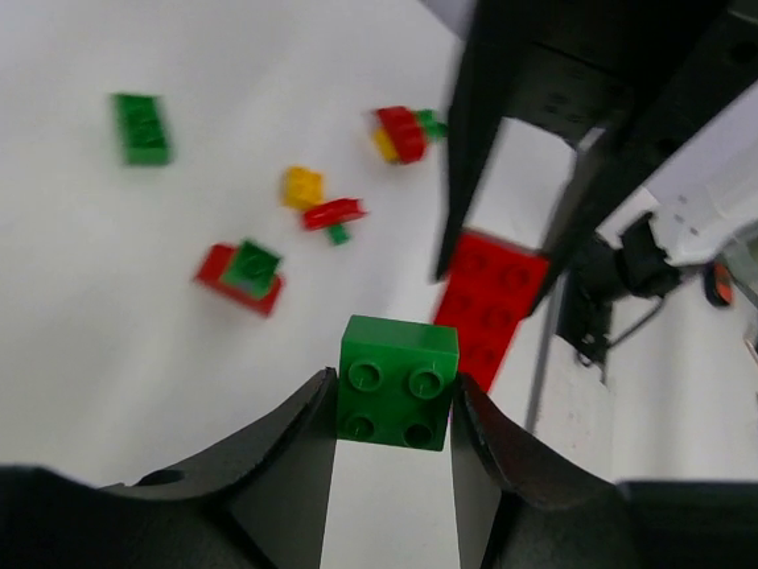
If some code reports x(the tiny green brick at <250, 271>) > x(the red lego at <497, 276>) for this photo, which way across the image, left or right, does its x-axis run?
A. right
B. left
B

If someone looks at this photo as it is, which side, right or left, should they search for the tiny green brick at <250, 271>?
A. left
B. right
A

